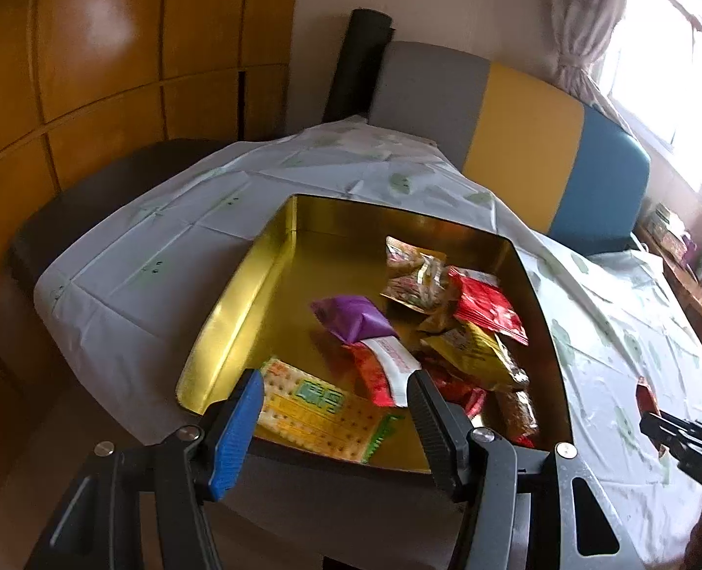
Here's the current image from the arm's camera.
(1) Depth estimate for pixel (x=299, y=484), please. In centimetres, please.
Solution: 16.4 cm.
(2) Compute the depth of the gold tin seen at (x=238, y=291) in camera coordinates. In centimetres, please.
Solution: 23.6 cm.
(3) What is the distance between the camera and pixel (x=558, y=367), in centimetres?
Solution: 20.3 cm.
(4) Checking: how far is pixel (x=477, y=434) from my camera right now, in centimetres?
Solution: 7.2 cm.
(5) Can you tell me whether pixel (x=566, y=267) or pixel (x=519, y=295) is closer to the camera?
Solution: Pixel (x=519, y=295).
